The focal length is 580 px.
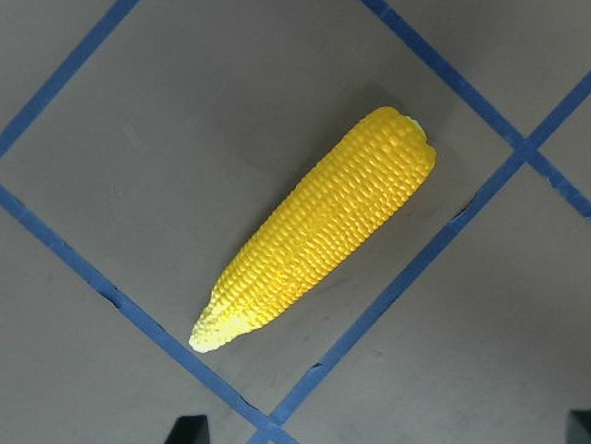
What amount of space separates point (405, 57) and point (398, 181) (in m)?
0.087

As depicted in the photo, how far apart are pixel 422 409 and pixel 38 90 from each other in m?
0.311

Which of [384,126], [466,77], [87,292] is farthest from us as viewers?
[87,292]

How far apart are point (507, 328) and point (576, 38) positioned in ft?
0.611

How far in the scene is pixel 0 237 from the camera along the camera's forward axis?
0.375m

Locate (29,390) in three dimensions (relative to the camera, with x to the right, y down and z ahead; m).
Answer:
(-0.168, 0.106, 0.384)

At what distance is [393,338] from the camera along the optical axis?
0.370 m

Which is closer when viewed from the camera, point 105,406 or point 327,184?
point 327,184

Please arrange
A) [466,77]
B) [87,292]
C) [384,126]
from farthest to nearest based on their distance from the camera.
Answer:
[87,292]
[466,77]
[384,126]

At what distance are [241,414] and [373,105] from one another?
8.40 inches

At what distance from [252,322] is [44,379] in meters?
0.145

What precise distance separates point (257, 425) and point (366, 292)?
11.1cm

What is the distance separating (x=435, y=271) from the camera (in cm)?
36.4

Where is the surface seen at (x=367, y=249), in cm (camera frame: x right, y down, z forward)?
(4.5, 1.7, 36.6)

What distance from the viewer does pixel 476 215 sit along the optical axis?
35.9 centimetres

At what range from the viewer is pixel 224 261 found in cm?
37.1

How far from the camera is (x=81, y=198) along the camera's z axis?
1.214ft

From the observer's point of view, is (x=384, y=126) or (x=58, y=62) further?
(x=58, y=62)

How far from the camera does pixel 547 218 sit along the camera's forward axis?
0.357 m

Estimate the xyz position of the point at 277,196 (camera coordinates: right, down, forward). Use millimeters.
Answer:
(-11, -16, 365)

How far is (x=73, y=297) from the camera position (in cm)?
37.6

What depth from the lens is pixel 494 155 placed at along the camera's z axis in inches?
13.98
